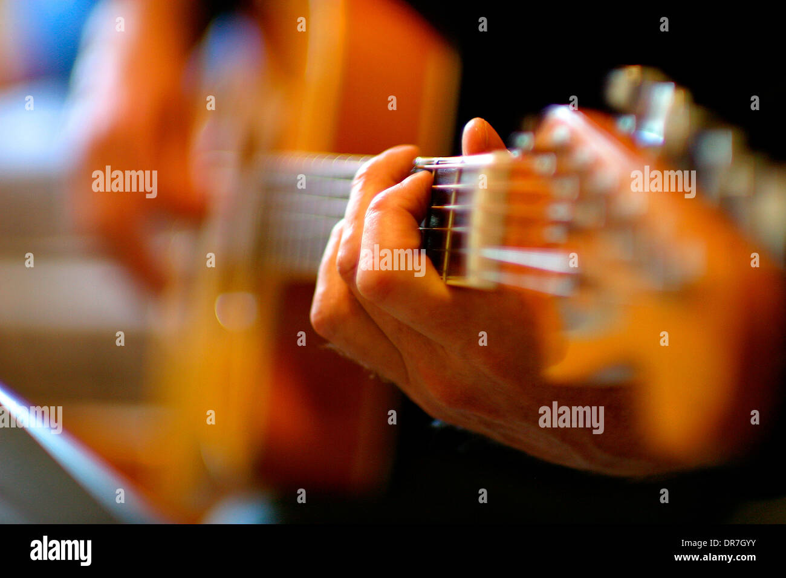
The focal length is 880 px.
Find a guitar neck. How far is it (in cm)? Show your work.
Position in the image: (325, 204)
Opposite edges: (262, 204), (469, 214)
Size in pixels = √((469 - 262)² + (214 - 204)²) = 207 px
Actual size ≈ 10.0 cm
Distance = focal length · actual size / size in pixels = 880 · 10.0 / 207 = 42.5 cm
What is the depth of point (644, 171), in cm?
25.0
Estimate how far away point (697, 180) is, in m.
0.245
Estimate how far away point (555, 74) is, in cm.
38.0
